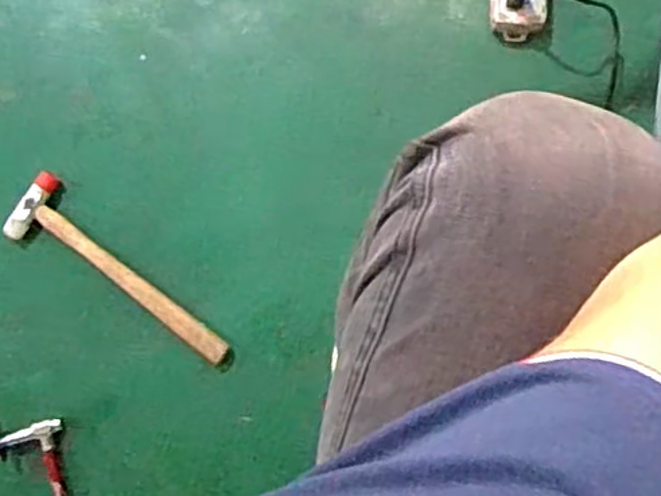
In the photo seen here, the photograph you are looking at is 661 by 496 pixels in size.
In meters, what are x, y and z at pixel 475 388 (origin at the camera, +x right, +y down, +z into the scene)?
(0.051, 0.049, 0.283)

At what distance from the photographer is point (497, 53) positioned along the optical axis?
2.653 feet

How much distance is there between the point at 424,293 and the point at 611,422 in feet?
0.430

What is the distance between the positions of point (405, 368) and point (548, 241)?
0.090 m

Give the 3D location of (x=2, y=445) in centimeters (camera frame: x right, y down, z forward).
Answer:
(-32.5, 19.4, 79.1)

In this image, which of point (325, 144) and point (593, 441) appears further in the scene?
point (325, 144)

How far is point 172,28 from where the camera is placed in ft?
2.739

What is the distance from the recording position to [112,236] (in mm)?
832

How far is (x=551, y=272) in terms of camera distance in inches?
13.67

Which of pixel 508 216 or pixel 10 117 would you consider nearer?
pixel 508 216

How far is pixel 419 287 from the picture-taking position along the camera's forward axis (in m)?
0.375

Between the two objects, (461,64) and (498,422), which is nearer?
(498,422)

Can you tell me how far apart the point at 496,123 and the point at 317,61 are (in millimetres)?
485

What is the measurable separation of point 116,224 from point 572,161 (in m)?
0.587

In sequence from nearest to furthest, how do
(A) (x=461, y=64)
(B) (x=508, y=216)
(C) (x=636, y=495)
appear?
(C) (x=636, y=495), (B) (x=508, y=216), (A) (x=461, y=64)

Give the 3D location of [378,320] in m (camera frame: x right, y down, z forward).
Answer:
(0.024, 0.035, 0.399)

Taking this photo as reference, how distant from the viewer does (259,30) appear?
0.837 meters

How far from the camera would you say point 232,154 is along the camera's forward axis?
0.850 metres

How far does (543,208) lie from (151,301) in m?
0.517

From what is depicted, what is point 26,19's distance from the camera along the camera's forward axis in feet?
2.710

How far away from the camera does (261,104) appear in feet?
2.777

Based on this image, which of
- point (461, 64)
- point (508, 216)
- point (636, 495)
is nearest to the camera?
point (636, 495)
